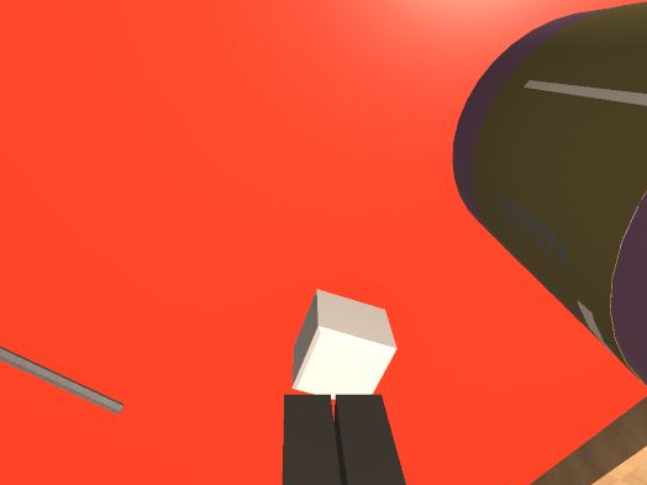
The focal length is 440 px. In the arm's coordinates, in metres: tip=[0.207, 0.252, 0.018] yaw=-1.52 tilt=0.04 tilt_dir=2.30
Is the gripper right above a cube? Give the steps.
Cube: pixel (341, 347)
Spot straight below the gripper: (328, 391)
Offset right in the picture ≈ 0.003 m
Offset up in the picture ≈ 0.015 m
Picture right, in the arm's axes = (cos(yaw), sin(yaw)) = (cos(-1.52), sin(-1.52)) = (0.051, -0.999)
Picture up, in the arm's axes = (-sin(yaw), cos(yaw)) = (0.999, 0.051)
Move = offset right × picture right + offset up × picture up = 0.003 × (0.051, -0.999) + 0.015 × (0.999, 0.051) = (0.015, -0.002) m
Target = tip + move = (0.207, 0.252) + (0.015, -0.002) = (0.222, 0.250) m
Length of the move = √(0.015² + (-0.002)²) = 0.015 m
Lined up (within 0.02 m)? 0.015 < 0.02, so yes
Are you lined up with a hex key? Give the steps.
Hex key: pixel (16, 362)
Spot straight below the gripper: (328, 391)
Offset right in the picture ≈ -0.097 m
Offset up in the picture ≈ -0.006 m (as if seen from straight overhead; perspective puts the point's pixel above the landing spot)
Picture right, in the arm's axes = (cos(yaw), sin(yaw)) = (cos(-1.52), sin(-1.52)) = (0.051, -0.999)
Picture up, in the arm's axes = (-sin(yaw), cos(yaw)) = (0.999, 0.051)
Move = offset right × picture right + offset up × picture up = -0.097 × (0.051, -0.999) + (-0.006) × (0.999, 0.051) = (-0.011, 0.097) m
Target = tip + move = (0.207, 0.252) + (-0.011, 0.097) = (0.196, 0.349) m
Length of the move = √((-0.011)² + 0.097²) = 0.098 m
Lined up (within 0.02 m)? 0.098 ≥ 0.02, so no
